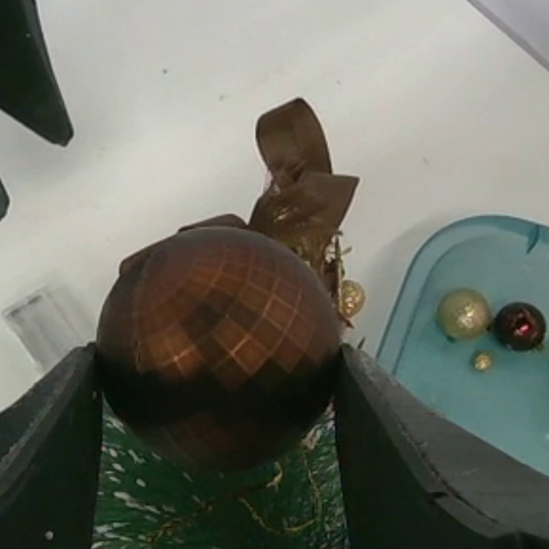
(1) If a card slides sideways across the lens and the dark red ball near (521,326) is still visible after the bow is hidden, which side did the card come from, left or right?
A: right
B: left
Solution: B
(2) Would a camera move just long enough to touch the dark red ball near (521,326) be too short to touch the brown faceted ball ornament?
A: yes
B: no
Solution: B
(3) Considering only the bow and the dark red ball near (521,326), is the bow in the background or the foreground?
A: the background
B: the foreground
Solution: B
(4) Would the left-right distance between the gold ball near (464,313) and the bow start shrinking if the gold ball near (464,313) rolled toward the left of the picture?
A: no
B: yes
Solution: B
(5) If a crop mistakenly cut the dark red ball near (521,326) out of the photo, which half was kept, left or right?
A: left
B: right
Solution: A
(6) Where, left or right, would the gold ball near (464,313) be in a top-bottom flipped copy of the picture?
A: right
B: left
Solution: A
